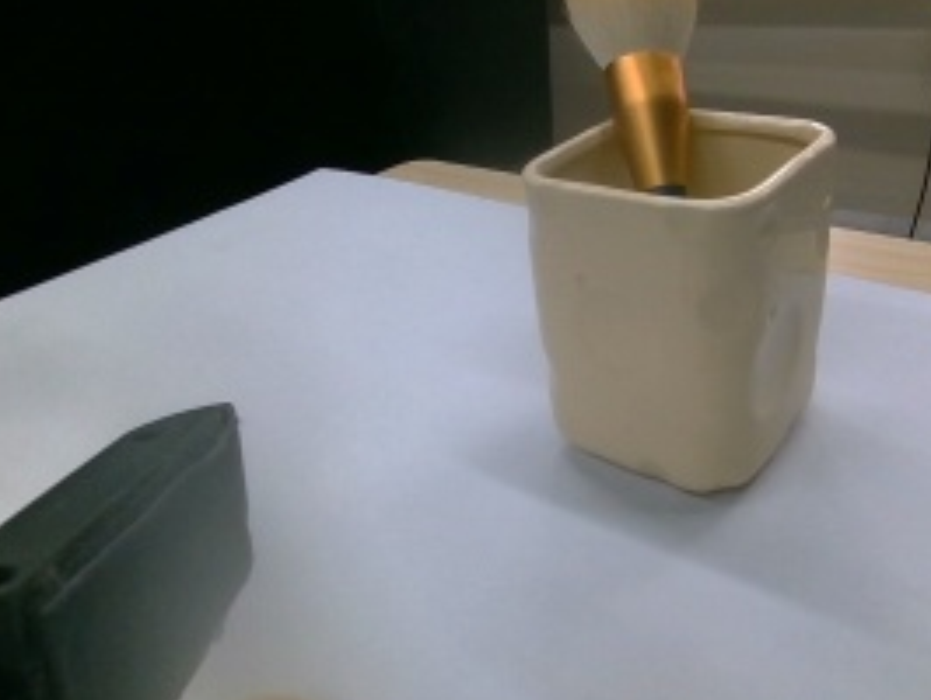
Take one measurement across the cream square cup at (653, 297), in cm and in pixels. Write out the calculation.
True size ≈ 9.5 cm
Edges: (536, 290), (819, 308)
Size in pixels = √((819 − 536)² + (308 − 290)²) = 284 px
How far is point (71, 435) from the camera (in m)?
0.35
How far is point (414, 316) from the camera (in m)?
0.40
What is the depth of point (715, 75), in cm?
150.0
